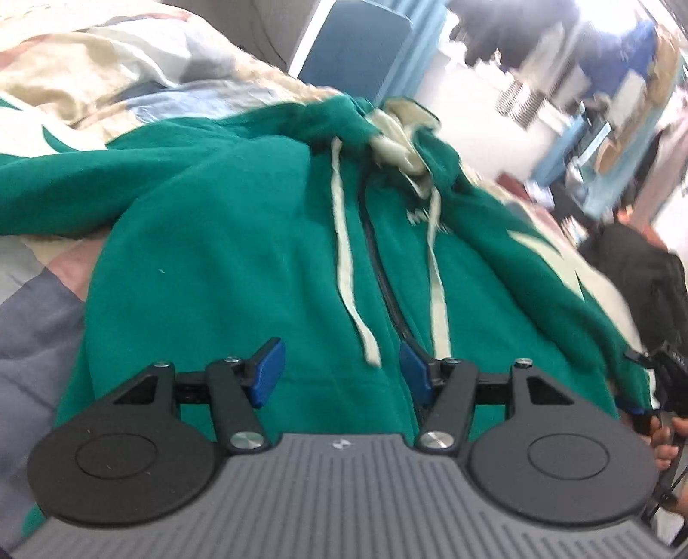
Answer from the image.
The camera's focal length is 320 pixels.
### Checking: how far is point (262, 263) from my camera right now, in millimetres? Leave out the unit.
229

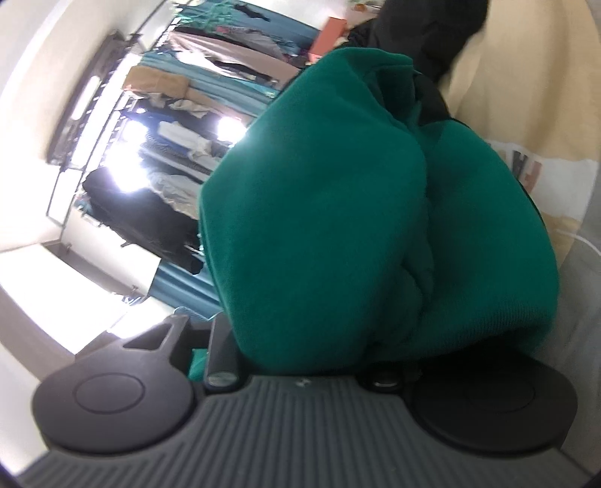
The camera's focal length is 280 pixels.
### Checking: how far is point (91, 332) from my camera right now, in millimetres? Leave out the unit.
1281

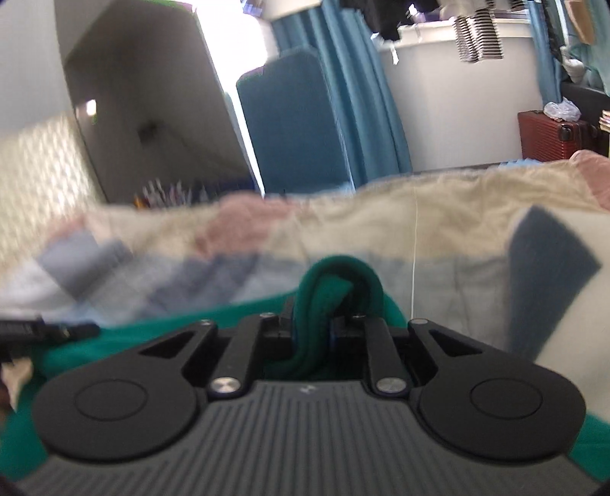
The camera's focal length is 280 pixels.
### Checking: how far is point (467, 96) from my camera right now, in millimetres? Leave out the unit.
1540

